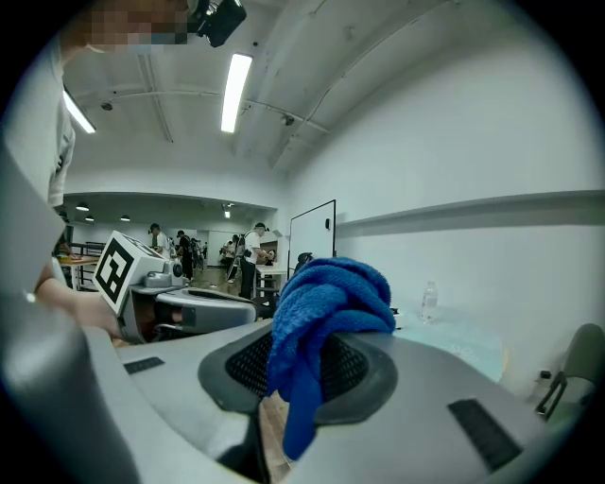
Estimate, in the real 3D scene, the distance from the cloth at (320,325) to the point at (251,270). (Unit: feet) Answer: About 8.7 feet
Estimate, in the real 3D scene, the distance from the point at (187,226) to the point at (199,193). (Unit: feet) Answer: About 9.1 feet
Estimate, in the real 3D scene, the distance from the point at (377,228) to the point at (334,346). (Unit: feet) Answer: About 4.9 feet
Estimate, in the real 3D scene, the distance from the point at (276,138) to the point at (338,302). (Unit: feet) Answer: About 10.4 feet
